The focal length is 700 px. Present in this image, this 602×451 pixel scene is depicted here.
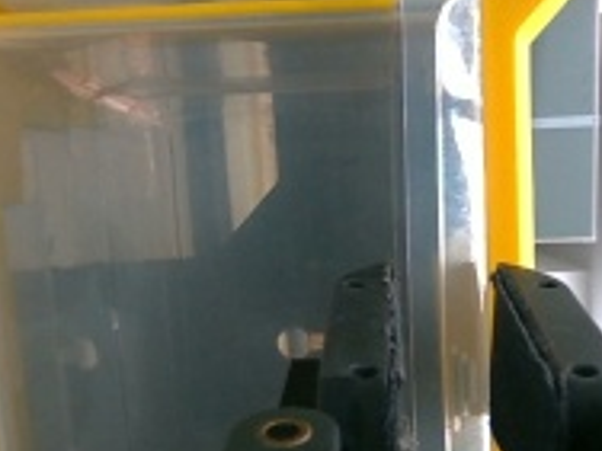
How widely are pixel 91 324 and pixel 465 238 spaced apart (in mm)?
59

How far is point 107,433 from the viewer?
11.2 cm

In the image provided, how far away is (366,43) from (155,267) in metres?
0.05

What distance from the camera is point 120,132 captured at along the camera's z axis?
0.338ft

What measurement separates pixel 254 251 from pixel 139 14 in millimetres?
44

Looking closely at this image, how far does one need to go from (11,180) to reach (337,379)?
0.250 ft

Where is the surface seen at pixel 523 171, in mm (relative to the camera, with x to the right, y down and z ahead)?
(35, -9, 107)

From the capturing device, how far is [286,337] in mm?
110

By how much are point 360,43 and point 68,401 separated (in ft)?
0.23

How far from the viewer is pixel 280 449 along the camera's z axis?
0.07 m

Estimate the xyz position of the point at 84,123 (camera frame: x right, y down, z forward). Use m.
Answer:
(-0.032, -0.015, 0.112)

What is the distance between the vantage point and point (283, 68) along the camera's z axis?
0.10m

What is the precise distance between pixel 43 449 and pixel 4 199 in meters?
0.04

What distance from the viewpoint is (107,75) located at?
0.372 ft

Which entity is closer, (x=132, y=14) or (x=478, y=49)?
(x=478, y=49)

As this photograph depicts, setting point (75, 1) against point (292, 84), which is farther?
point (75, 1)

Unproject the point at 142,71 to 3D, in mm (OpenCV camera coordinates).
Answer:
(-22, -22, 105)

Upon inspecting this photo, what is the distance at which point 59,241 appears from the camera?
12.8 centimetres

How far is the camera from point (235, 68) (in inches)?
3.85

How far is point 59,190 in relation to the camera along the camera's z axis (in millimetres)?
127
